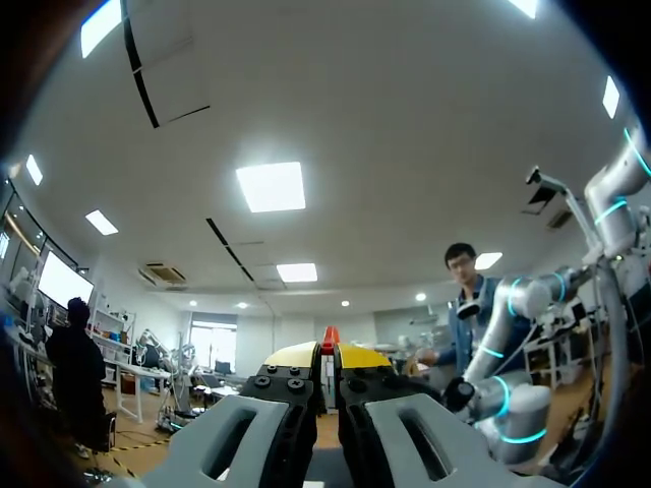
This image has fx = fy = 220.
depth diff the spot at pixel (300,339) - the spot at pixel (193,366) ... 266 centimetres
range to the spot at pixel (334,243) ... 284 centimetres
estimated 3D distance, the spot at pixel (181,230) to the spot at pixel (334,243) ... 206 centimetres
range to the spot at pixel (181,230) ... 231 centimetres
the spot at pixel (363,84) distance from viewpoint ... 113 centimetres
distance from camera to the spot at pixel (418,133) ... 146 centimetres
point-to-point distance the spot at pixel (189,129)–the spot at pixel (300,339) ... 492 centimetres
